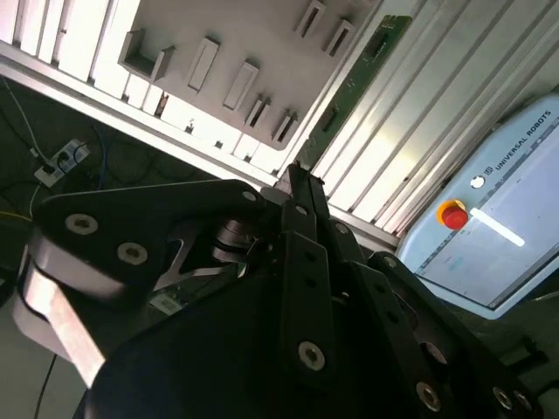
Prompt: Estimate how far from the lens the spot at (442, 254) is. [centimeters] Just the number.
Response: 48.4

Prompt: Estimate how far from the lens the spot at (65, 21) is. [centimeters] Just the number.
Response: 36.2

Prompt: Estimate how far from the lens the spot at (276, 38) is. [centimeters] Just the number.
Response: 36.5

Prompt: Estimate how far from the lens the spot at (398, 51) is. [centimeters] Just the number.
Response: 38.1

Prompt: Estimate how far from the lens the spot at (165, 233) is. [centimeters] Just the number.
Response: 8.4

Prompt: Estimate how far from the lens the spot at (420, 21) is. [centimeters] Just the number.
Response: 36.6

